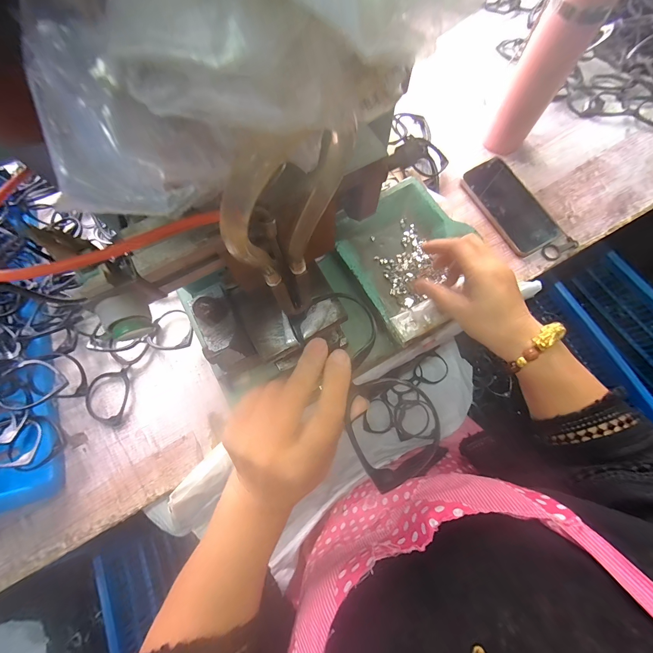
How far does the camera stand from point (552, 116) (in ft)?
1.694

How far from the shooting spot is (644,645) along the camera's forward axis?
151 mm

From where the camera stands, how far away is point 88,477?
0.396 meters

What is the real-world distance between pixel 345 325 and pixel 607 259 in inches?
34.36

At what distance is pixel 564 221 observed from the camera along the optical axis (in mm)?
469

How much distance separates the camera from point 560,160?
19.49 inches

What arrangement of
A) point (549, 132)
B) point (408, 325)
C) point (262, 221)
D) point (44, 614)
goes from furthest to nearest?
point (44, 614) → point (549, 132) → point (408, 325) → point (262, 221)

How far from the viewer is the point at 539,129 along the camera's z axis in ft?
1.675

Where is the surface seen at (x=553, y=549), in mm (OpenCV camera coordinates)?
(151, 149, 206)

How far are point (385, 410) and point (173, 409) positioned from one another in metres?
0.339

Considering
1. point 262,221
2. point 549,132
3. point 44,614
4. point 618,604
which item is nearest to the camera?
point 262,221

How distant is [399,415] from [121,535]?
0.754 meters

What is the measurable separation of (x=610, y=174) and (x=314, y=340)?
581 millimetres

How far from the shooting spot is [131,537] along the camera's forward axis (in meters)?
0.778

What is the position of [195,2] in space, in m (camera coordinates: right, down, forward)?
(-0.028, -0.070, 0.067)

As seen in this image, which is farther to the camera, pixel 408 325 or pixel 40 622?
pixel 40 622

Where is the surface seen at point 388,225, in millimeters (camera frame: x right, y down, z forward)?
(83, -135, 413)

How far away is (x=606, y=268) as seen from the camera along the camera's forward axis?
84.8cm

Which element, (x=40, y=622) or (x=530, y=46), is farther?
(x=40, y=622)

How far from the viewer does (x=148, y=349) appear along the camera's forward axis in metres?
0.431

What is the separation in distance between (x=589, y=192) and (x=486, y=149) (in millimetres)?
170

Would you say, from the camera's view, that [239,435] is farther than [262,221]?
Yes

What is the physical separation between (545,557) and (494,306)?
0.196 metres
